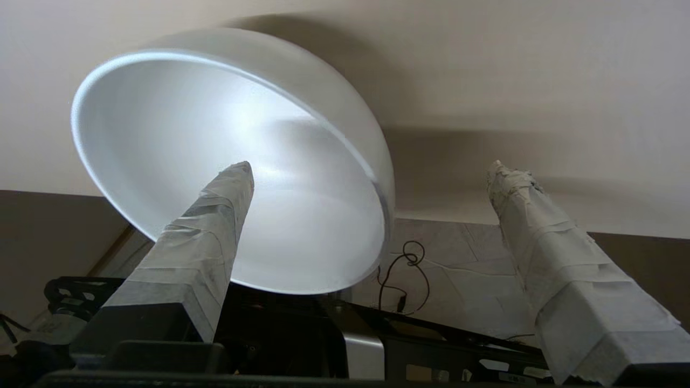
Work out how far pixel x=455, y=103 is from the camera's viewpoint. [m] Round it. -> Estimated at 0.14m.
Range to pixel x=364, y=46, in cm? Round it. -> Estimated at 13cm.
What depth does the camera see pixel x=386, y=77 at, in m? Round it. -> The camera is 0.14m from pixel x=386, y=77.
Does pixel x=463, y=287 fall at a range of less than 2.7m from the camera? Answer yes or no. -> Yes
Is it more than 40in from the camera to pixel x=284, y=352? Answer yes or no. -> No
